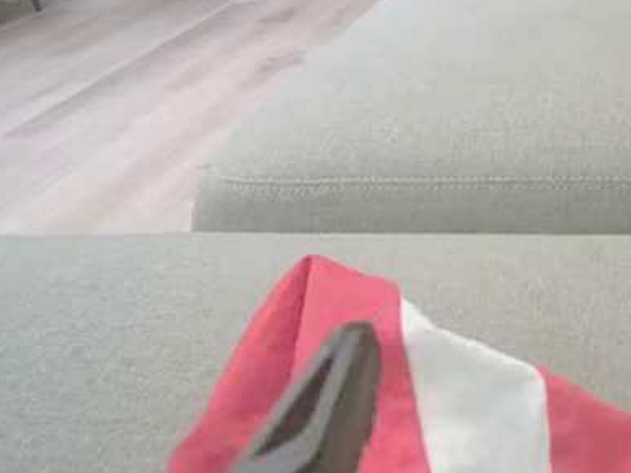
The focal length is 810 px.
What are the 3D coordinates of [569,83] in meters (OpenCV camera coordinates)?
(0.225, -0.139, 0.700)

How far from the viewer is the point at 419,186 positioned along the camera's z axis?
652 millimetres

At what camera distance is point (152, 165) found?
1733mm

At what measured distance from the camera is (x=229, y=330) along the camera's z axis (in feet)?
1.375

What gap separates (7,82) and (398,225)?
6.743 ft

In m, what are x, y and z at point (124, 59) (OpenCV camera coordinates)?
(-0.515, -0.496, 2.503)

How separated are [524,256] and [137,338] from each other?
0.203 m

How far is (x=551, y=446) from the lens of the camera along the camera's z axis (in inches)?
8.87

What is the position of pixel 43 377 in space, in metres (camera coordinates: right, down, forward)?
(-0.123, 0.067, 0.416)

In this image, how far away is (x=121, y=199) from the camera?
5.258 ft

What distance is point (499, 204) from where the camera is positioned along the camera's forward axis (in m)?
0.625

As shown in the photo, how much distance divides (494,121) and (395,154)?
0.293ft

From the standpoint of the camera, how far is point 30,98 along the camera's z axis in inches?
90.26

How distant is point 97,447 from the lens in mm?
357

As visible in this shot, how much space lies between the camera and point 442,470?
221 mm

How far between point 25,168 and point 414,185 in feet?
4.406

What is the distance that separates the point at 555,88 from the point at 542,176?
12.3 cm

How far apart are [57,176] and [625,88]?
4.357 ft

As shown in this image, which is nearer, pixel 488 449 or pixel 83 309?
pixel 488 449
